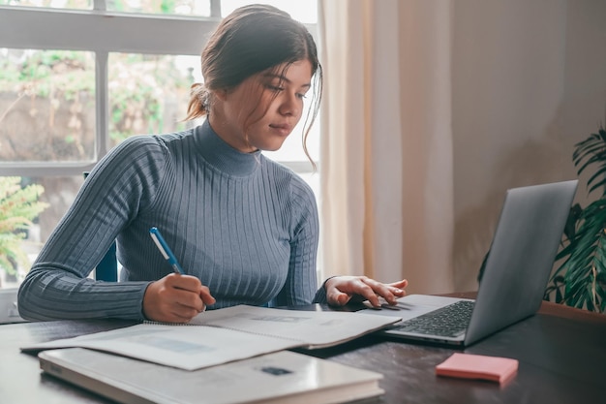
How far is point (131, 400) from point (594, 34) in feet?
7.82

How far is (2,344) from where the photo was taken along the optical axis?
1048 millimetres

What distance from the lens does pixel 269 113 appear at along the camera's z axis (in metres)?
1.47

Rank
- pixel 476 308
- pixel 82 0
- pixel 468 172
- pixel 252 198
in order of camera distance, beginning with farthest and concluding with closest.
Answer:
pixel 468 172 > pixel 82 0 > pixel 252 198 > pixel 476 308

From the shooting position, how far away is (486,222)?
8.49ft

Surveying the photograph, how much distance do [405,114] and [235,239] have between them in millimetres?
1028

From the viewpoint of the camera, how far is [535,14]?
263 centimetres

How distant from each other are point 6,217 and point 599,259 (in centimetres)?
162

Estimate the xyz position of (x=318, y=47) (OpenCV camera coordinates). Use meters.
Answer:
(0.05, -0.44, 2.26)

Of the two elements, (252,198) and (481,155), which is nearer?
(252,198)

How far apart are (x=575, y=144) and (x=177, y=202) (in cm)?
161

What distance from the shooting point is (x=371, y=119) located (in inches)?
89.1

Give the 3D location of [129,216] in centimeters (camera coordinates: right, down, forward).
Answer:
(-32, 3, 144)

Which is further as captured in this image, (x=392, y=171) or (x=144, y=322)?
(x=392, y=171)

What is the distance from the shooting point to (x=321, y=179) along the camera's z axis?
87.7 inches

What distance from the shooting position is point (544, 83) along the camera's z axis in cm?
266

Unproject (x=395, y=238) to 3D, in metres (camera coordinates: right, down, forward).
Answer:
(0.27, 0.11, 2.30)

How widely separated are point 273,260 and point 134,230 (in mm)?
276

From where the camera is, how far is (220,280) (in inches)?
57.2

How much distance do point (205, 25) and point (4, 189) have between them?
0.71 meters

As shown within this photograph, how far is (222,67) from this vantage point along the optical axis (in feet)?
4.95

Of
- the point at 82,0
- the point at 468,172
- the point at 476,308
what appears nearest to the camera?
the point at 476,308

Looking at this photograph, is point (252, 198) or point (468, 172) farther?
point (468, 172)
